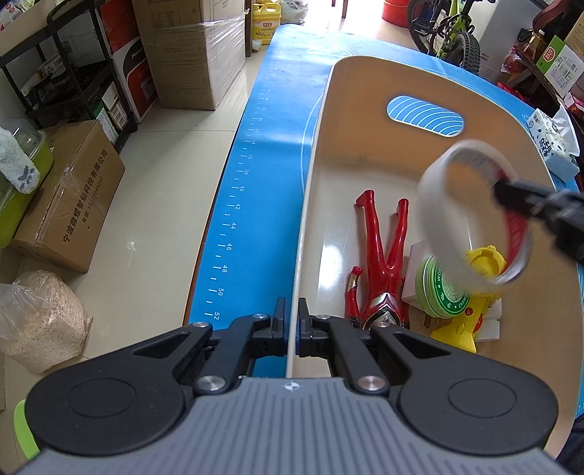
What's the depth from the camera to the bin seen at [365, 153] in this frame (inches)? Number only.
10.3

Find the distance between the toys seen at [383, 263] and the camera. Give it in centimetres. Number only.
20.7

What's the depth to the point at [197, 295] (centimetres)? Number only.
21.2

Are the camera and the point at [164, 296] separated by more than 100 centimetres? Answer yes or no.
No.

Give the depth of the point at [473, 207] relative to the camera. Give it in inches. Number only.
10.0

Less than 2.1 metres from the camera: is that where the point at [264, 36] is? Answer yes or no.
Yes.

